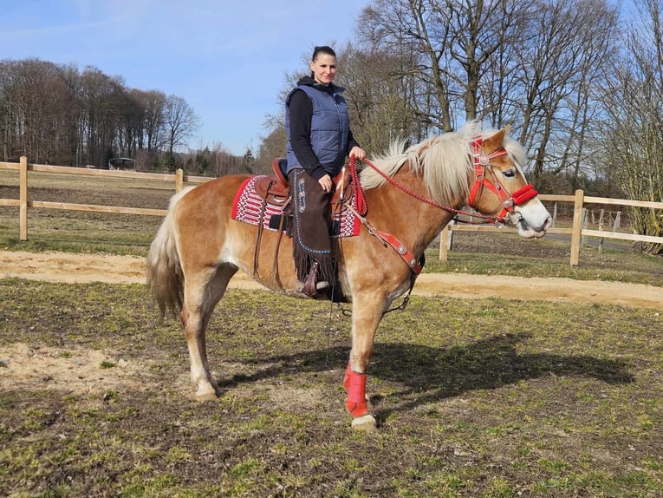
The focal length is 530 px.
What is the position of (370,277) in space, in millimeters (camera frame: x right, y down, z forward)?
(308, 223, 4172)

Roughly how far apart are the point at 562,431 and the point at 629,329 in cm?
459

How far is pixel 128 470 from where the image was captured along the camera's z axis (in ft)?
10.9

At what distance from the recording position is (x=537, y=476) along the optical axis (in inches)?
138

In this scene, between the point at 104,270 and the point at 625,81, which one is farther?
the point at 625,81

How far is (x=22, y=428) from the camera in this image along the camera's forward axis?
382 centimetres

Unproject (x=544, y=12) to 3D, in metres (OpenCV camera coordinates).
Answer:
(13.36, -14.80, 33.08)

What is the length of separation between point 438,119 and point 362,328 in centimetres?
2684

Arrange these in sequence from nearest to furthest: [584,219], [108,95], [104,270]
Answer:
1. [104,270]
2. [584,219]
3. [108,95]

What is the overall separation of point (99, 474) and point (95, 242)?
1105cm

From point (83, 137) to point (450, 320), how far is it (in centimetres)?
7794

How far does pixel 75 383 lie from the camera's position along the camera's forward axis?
4760 millimetres

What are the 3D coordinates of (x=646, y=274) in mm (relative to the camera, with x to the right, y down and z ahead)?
(7934, 644, 13275)

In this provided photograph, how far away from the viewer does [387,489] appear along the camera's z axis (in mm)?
3261

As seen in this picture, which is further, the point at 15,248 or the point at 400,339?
the point at 15,248

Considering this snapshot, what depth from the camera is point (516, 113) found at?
32.7 m

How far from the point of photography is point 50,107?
63.2 metres

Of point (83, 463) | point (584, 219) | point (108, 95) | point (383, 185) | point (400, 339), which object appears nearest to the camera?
point (83, 463)

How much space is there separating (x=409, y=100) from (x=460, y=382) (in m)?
25.5

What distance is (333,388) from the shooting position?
16.7 feet

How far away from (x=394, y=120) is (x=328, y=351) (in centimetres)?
1678

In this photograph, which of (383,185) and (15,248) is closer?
(383,185)

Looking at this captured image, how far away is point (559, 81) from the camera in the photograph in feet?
109
